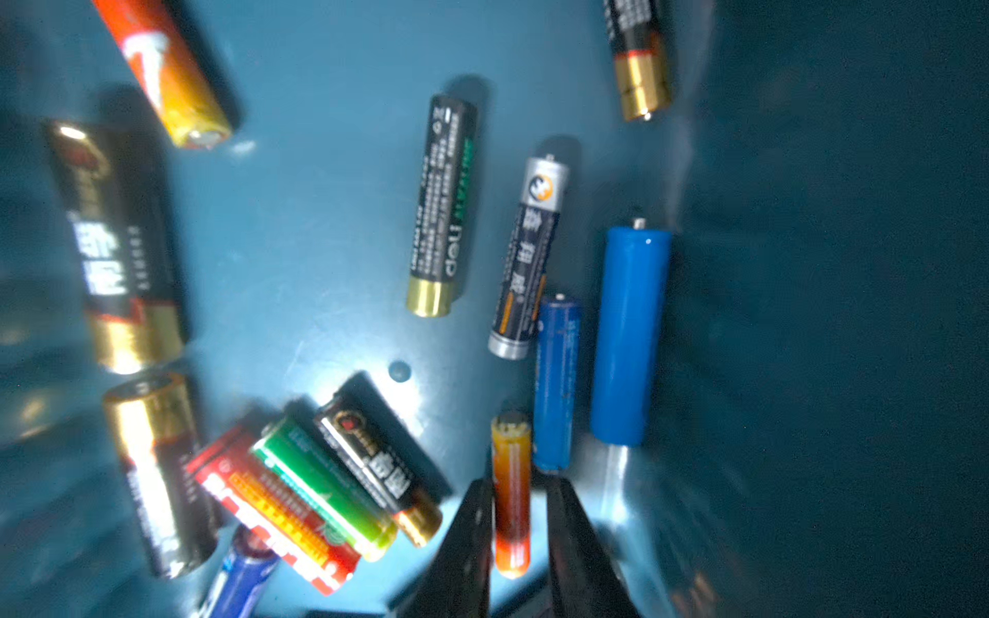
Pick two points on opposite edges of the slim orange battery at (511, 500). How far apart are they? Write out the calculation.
Actual size ≈ 4.4 cm
Edges: (511, 410), (511, 579)
Size in the image = 579 - 410 = 169 px
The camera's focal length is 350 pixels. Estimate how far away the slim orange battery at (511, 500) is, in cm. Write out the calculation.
Distance from the camera = focal length × actual size / size in the image = 350 × 4.4 / 169 = 9.1 cm
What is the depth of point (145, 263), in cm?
7.2
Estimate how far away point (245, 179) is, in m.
0.076
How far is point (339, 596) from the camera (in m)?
0.104
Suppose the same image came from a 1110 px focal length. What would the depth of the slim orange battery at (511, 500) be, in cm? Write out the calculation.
Distance from the camera = focal length × actual size / size in the image = 1110 × 4.4 / 169 = 28.9 cm
